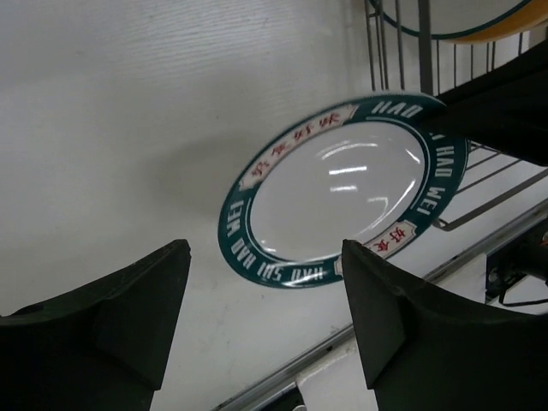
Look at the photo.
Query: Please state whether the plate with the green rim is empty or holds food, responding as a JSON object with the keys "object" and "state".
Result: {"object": "plate with the green rim", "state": "empty"}
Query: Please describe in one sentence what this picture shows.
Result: A white plate with a green rim bearing lettering and red Chinese characters is shown above a pale surface beside a metal wire rack, with black gripper parts visible at the edges of the view.
Query: Need to know the nearer one: the point near (x=462, y=19) or the point at (x=38, y=379).
Result: the point at (x=38, y=379)
